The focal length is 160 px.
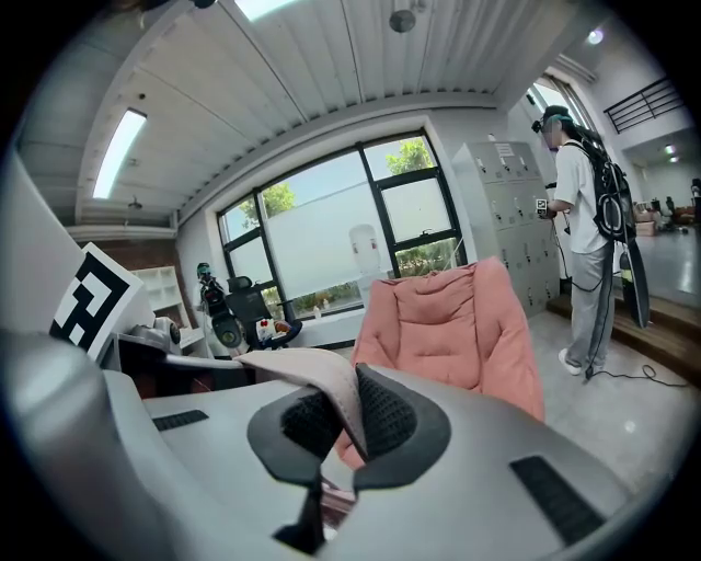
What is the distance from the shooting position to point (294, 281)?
239.1cm

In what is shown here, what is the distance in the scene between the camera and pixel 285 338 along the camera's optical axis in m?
1.631

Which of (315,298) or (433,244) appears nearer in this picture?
(433,244)

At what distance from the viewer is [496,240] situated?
1232mm

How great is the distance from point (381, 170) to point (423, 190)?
0.612 metres

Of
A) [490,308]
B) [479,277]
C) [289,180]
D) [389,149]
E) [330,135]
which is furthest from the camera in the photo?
[289,180]

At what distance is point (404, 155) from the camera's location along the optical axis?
189.8cm

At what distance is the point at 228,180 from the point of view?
1.855m

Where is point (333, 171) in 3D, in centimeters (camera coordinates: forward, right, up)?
(207.1, -29.8, 155.2)

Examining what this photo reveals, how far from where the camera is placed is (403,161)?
1.915m

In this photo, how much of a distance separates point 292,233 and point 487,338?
2.434 metres

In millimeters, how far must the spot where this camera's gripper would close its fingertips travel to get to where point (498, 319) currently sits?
615

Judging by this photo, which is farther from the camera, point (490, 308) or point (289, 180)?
point (289, 180)

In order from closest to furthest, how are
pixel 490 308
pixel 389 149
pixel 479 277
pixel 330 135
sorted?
pixel 490 308
pixel 479 277
pixel 330 135
pixel 389 149

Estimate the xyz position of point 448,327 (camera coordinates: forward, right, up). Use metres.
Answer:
(0.652, 0.403, -0.192)

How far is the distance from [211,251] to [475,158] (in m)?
3.644

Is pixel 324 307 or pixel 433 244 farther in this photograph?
pixel 324 307

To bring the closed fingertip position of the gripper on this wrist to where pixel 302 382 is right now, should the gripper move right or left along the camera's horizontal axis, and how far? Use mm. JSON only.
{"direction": "left", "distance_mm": 22}

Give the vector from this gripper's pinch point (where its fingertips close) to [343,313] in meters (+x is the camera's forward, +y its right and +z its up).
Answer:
(2.082, -0.146, -0.366)

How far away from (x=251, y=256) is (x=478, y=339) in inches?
114.48

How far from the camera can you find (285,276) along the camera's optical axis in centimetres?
239.8

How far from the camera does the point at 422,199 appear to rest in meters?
1.946

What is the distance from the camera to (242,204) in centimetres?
230.9

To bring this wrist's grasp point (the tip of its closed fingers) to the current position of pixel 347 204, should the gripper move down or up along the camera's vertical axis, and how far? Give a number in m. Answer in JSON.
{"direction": "up", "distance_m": 1.099}

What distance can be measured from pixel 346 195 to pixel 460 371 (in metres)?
2.237

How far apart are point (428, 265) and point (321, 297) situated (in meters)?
1.556

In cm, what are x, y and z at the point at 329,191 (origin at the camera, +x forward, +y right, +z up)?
(212.4, -35.6, 126.2)
